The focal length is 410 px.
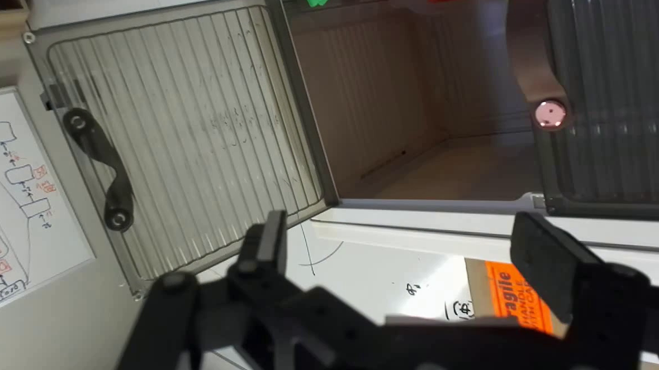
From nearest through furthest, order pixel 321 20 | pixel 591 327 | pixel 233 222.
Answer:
pixel 591 327 → pixel 233 222 → pixel 321 20

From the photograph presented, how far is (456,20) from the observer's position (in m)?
0.510

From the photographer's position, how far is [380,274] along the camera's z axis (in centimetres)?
83.9

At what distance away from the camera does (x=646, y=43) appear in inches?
7.77

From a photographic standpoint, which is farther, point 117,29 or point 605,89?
point 117,29

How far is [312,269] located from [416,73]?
1.940 ft

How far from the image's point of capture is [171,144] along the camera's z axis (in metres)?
0.324

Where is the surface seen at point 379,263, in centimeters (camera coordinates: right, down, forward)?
(9.9, 15.8, 83.0)

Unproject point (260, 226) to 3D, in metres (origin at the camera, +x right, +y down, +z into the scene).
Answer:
(-0.024, 0.015, 0.142)

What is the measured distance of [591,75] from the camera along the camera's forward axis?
0.215 metres

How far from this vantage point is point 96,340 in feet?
6.492

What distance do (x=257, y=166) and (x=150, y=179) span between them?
91 millimetres

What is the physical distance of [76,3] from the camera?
282 millimetres

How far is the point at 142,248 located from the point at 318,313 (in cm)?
26.6

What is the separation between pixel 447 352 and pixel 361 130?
0.428 m

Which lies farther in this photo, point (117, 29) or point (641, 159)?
point (117, 29)

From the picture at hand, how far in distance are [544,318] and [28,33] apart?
45.4 centimetres

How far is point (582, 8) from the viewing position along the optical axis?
20.4 cm

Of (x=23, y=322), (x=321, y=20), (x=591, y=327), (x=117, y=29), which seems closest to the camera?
(x=591, y=327)

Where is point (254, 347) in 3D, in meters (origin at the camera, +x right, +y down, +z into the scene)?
(-0.021, 0.045, 0.114)

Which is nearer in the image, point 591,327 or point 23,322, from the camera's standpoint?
point 591,327

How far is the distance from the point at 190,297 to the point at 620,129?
229 mm

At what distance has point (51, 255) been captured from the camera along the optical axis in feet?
5.929
